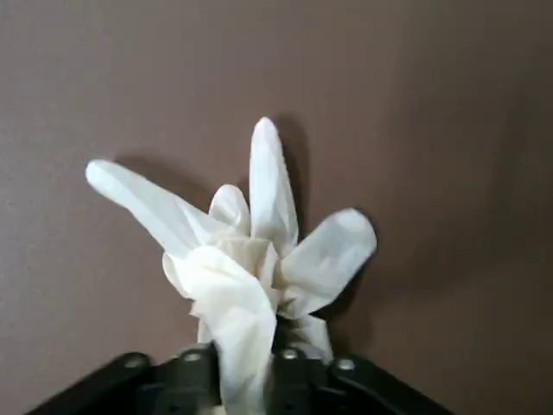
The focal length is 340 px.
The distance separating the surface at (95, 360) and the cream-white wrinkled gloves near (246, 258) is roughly 86 mm.
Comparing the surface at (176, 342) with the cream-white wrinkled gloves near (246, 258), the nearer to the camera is the cream-white wrinkled gloves near (246, 258).
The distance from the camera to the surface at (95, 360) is 146 mm.
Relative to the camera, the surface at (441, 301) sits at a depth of 167 mm.
